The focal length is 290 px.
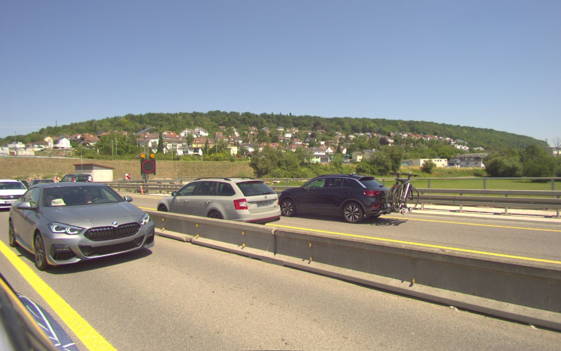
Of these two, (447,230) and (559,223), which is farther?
(559,223)

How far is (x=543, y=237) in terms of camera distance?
6761mm

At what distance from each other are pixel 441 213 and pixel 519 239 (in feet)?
13.7

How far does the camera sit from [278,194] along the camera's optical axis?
724cm

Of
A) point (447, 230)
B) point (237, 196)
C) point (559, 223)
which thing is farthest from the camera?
point (559, 223)

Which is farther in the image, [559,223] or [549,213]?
[549,213]

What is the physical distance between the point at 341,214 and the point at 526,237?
4.52 metres

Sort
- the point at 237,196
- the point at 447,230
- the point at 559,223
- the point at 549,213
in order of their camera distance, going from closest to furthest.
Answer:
the point at 237,196, the point at 447,230, the point at 559,223, the point at 549,213

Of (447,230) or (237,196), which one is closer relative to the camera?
(237,196)

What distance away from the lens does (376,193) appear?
8.56 meters

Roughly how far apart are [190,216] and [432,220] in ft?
25.1

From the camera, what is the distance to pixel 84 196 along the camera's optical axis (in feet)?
25.3

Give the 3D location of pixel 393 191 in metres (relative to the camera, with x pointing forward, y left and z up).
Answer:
(8.46, -3.42, -0.47)

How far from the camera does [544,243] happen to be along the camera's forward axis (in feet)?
19.7

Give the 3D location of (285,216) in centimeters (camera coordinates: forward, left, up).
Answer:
(725, -23, -101)

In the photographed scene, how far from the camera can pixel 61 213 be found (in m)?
5.62

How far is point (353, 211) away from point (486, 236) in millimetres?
3372

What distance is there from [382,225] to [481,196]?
4.26 metres

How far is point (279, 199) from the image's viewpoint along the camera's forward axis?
7.20 m

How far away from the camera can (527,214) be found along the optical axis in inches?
382

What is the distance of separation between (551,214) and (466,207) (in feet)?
8.08

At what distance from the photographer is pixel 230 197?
23.6 ft

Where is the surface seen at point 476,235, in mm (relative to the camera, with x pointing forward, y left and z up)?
(7095, -4881, -1433)
